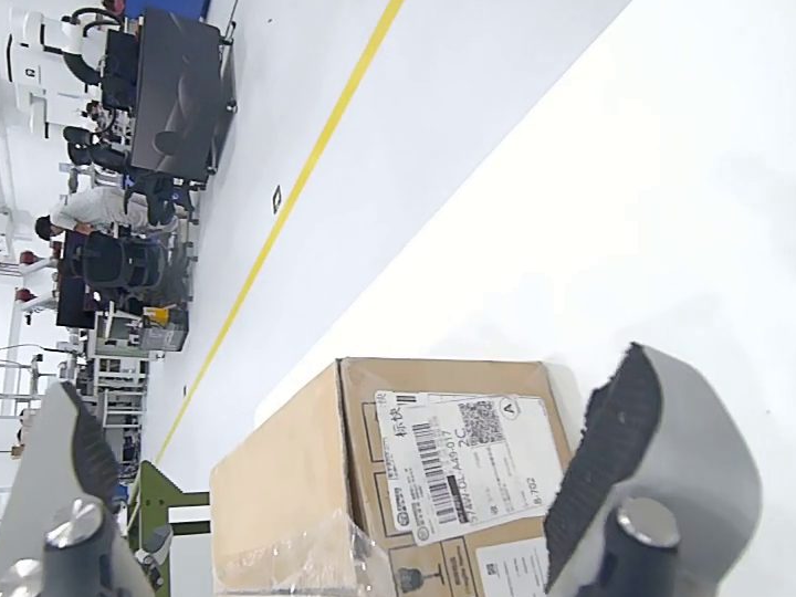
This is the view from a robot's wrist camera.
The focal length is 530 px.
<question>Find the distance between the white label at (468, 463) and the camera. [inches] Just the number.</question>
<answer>11.7</answer>
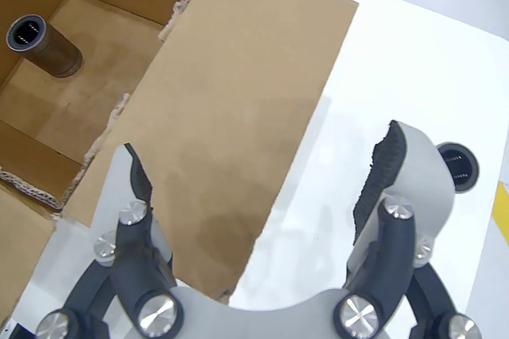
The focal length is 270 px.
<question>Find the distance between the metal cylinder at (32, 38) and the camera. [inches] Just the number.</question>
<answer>12.6</answer>
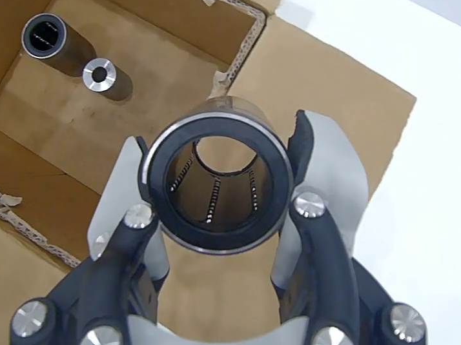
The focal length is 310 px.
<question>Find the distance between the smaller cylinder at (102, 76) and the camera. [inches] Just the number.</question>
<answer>13.7</answer>
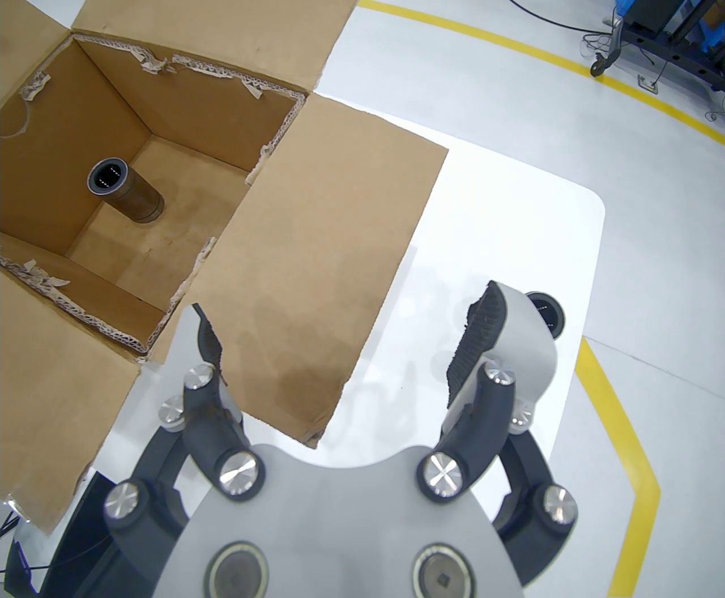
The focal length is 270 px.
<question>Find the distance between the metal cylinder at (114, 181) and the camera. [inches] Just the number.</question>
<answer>12.4</answer>
